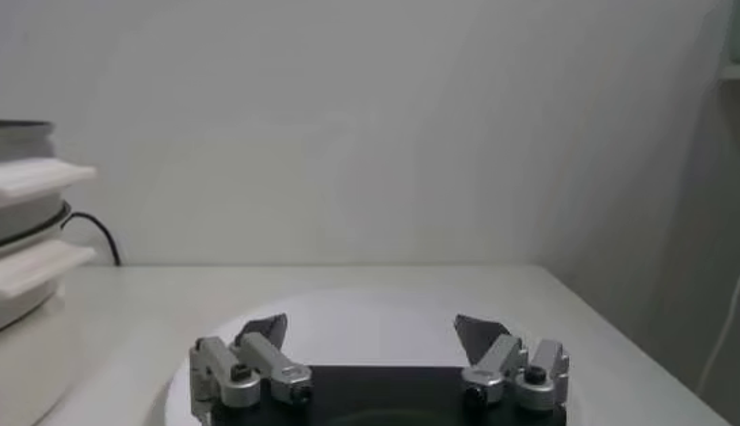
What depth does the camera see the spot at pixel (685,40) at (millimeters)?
590 millimeters
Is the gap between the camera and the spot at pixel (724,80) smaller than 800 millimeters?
Yes
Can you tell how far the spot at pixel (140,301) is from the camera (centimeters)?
52.6 centimeters
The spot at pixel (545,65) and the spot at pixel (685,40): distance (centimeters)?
18.1 centimeters
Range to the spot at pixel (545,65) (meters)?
0.591 meters
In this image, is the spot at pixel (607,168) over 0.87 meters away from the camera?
No
